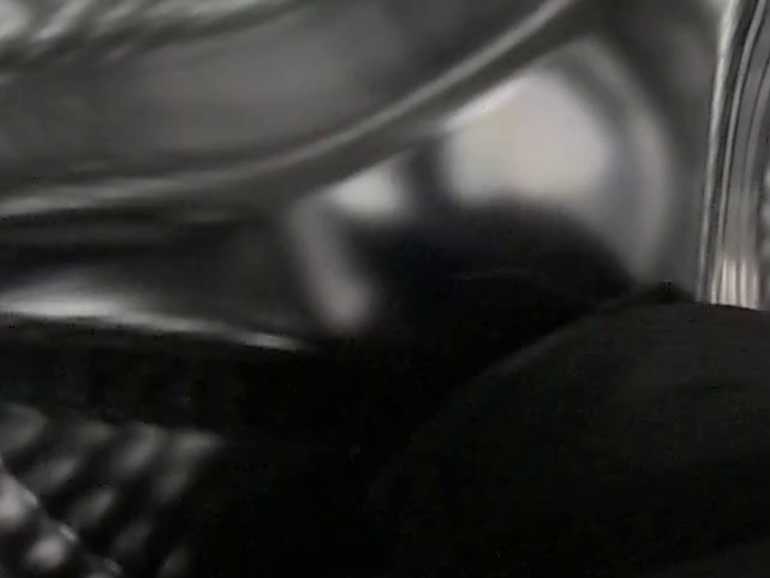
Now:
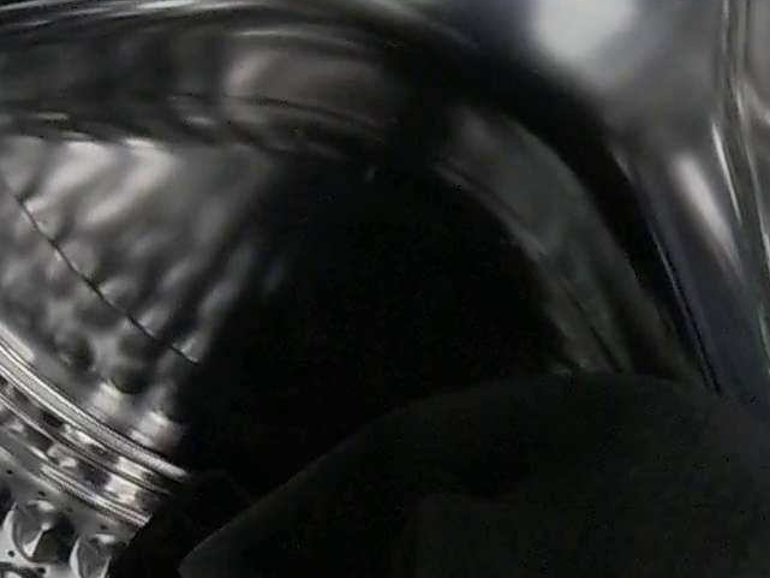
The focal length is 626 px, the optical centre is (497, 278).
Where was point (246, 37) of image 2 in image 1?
[230, 338]
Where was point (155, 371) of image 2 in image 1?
out of view
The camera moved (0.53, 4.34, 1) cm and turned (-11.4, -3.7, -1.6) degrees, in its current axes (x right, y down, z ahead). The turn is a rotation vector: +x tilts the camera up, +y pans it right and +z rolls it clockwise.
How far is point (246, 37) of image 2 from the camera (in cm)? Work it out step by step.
Same point in image 1: (230, 338)
Lens distortion: too large to triangulate
Depth by eye ~ 14.5 cm
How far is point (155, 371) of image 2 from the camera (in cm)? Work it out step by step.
Same point in image 1: out of view, so can't triangulate
Depth by eye ~ 20.9 cm
